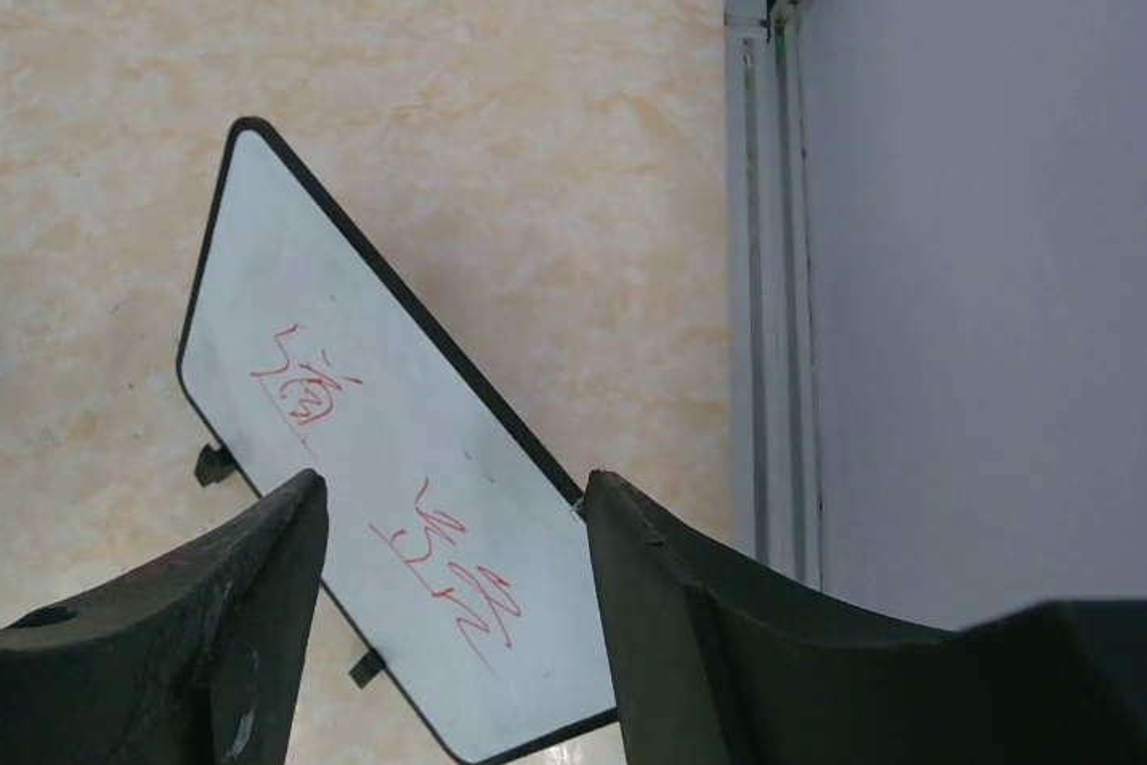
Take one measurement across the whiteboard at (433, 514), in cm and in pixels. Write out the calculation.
Physical size: about 29.6 cm
Edge pixels: (211, 213), (591, 728)
Size in the image = sqrt((591 - 211)^2 + (728 - 213)^2) = 640 px
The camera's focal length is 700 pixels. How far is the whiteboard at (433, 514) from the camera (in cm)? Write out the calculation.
Distance from the camera = focal length * physical size / size in the image = 700 * 29.6 / 640 = 32.4 cm
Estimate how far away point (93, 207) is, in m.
0.488
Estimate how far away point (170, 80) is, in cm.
51.3
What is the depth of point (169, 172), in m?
0.496
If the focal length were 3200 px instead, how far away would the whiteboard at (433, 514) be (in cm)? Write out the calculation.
Distance from the camera = focal length * physical size / size in the image = 3200 * 29.6 / 640 = 148.0 cm
